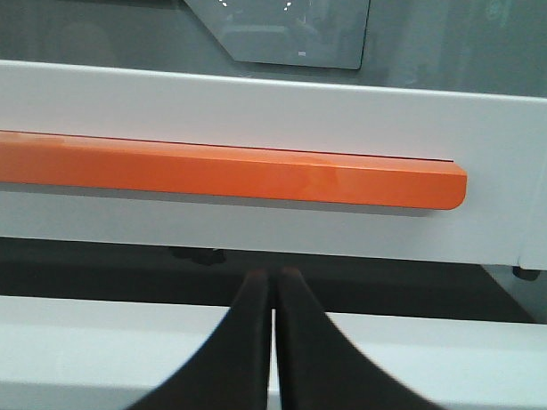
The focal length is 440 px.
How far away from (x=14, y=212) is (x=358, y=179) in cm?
19.3

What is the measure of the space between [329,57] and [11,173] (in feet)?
2.572

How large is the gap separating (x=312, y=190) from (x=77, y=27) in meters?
0.869

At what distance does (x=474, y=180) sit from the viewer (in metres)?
0.250

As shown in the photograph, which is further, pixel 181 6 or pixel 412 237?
pixel 181 6

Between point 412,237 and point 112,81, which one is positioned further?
point 412,237

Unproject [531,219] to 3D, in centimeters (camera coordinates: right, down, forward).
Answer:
(14.9, 0.8, 25.8)

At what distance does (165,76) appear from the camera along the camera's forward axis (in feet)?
0.753

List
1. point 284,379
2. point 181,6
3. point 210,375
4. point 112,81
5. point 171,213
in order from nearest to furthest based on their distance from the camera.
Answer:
point 210,375
point 284,379
point 112,81
point 171,213
point 181,6

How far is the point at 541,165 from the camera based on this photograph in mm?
247

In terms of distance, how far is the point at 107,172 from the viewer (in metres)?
0.224

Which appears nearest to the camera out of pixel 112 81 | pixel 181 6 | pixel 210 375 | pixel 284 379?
pixel 210 375

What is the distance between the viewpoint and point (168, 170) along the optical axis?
0.225m

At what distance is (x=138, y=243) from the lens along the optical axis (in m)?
0.258

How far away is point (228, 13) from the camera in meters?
0.874

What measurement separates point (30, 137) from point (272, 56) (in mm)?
740

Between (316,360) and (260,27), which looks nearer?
(316,360)

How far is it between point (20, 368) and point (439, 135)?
248 mm

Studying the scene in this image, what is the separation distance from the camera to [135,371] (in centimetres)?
22.5

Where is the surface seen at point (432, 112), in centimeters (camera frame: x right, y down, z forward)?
(8.5, -5.0, 23.6)

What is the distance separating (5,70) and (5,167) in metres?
0.051

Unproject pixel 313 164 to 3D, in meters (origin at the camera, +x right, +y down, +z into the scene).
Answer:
(0.021, -0.021, 0.226)

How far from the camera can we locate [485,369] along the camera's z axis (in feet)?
0.807
